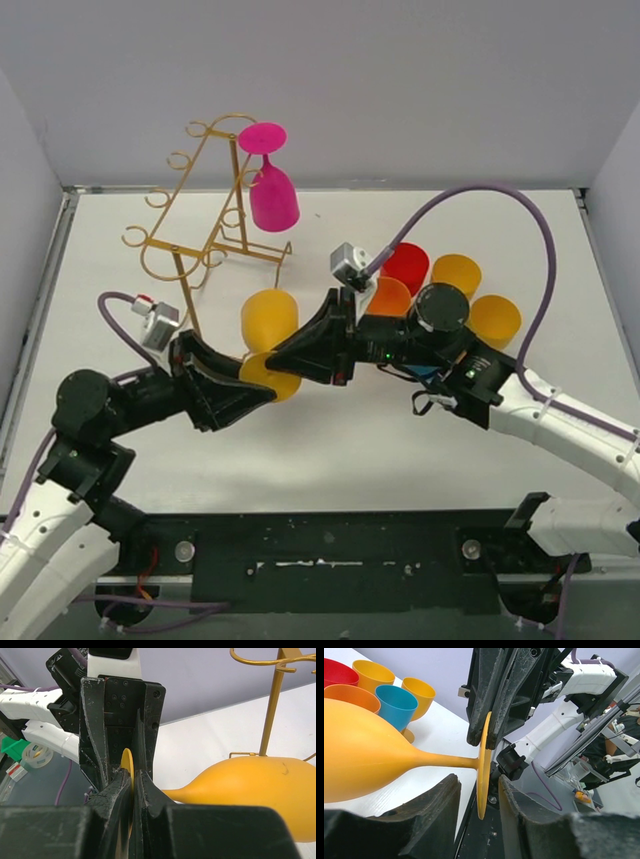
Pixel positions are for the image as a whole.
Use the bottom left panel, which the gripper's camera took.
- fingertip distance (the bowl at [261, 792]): 10.2 centimeters.
